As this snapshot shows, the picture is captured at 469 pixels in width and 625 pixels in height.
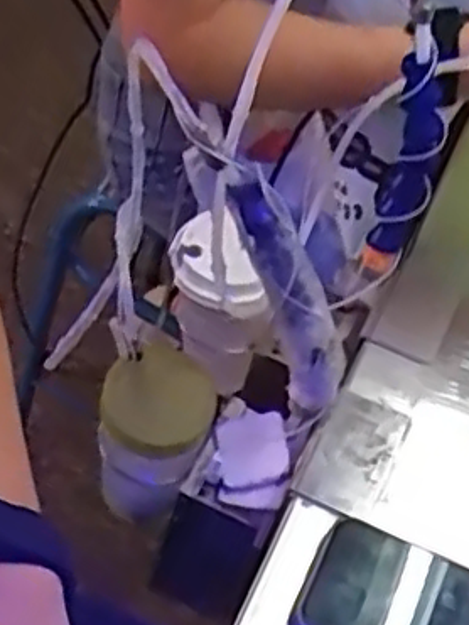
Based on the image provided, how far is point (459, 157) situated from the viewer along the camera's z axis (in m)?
0.99

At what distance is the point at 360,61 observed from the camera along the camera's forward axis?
0.64m

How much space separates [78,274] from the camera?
113.4 cm

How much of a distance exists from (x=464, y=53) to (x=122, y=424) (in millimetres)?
314

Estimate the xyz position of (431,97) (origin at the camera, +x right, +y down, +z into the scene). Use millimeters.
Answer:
(120, -130, 617)

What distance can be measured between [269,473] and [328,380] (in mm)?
73

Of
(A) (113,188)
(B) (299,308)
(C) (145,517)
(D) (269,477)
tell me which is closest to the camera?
(B) (299,308)

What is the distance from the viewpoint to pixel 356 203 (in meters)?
0.81

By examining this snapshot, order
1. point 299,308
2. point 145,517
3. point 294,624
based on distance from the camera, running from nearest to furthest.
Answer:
point 294,624, point 299,308, point 145,517

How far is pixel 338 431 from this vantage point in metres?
0.58

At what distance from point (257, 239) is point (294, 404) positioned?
12.9cm

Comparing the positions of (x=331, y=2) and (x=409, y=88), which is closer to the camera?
(x=409, y=88)

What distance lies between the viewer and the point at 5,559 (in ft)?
1.02

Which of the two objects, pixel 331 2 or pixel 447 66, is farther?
pixel 331 2

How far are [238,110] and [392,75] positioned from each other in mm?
142

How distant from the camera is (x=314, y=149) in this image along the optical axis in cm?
83.8

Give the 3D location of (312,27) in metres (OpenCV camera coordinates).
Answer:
(0.050, -0.185, 0.657)

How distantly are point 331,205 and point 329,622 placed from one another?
0.43 metres

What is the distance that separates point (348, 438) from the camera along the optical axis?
1.907 ft

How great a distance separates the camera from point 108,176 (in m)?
1.03

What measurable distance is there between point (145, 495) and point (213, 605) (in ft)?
0.32

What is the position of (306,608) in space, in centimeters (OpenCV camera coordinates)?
(3.9, 15.7, 49.4)

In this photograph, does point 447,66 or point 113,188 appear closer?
point 447,66
